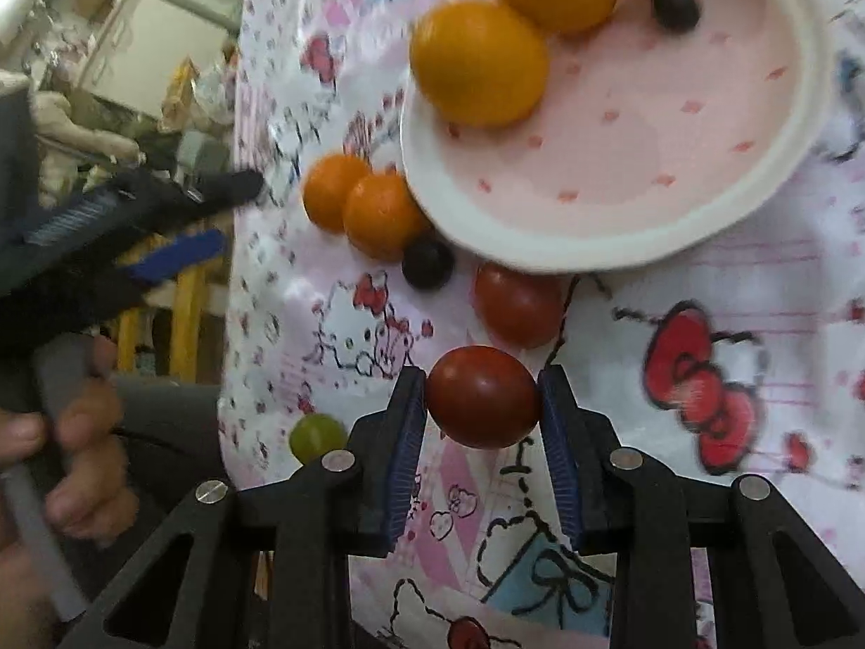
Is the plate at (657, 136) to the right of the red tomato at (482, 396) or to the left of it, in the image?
Right.

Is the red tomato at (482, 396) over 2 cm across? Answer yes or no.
Yes.

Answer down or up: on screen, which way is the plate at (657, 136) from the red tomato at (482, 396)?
Up.

